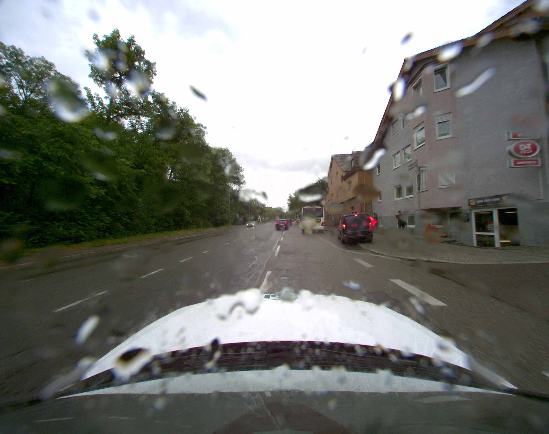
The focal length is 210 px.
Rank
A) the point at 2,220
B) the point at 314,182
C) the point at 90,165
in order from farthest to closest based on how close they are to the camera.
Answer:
the point at 314,182 → the point at 90,165 → the point at 2,220

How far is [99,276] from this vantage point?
5797 mm

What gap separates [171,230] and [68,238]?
1312 cm

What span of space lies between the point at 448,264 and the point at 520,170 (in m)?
5.89

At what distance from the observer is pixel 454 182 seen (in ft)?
37.3

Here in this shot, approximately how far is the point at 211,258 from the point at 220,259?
580mm

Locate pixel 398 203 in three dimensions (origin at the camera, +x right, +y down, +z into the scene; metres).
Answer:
(10.25, -1.03, 17.48)

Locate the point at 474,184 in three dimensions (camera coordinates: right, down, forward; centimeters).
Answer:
(995, -155, 1041)

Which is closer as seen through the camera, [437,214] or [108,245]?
[437,214]

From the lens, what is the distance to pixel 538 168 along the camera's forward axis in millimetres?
7760

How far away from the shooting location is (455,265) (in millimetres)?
6314

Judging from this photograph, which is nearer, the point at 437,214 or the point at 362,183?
the point at 437,214

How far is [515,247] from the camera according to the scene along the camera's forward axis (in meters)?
7.67

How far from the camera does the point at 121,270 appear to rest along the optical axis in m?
6.37

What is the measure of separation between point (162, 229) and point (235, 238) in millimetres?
14420

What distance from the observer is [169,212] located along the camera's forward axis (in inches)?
977

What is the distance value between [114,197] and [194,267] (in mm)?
15021

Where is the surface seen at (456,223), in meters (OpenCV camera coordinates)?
(10.18, 0.45, 11.71)

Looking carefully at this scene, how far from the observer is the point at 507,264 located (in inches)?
241

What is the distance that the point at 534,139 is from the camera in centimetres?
787

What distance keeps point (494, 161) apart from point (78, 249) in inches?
883

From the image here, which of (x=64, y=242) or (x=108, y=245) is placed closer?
(x=64, y=242)

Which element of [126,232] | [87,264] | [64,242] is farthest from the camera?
[126,232]
